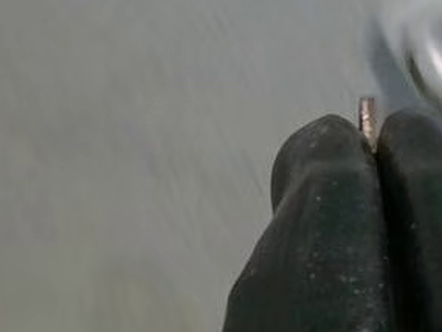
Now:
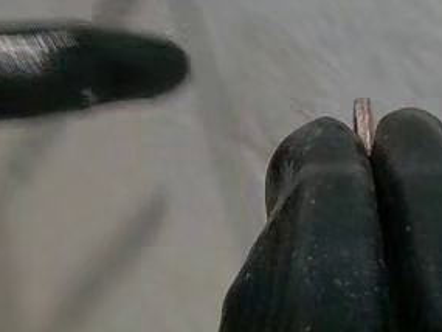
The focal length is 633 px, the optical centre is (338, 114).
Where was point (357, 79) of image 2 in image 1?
hidden
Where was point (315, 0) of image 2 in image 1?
[175, 234]
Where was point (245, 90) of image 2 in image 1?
[117, 324]
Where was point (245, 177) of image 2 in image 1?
out of view
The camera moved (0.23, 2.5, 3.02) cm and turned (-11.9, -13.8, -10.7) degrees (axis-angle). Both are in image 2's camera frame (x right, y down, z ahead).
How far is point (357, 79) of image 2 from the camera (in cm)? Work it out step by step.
Same point in image 1: hidden, so can't triangulate
Depth by eye ≈ 20.0 cm
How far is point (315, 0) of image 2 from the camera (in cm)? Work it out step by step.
Same point in image 1: (175, 234)
Lens distortion: small
With the camera's turn undone = (175, 234) rotated by (11.9, 13.8, 10.7) degrees = (325, 83)
Disparity in y = 83 - 0 = 83 px
Pixels from centre = 83 - 114 = -31 px
Depth = (focal length × move down - pixels from centre × move ahead) / disparity = (633 × 2.5 - (-31) × 3.02) / 83 = (1582.5 - (-93.62)) / 83 = 1676.12 / 83 = 20.2 cm
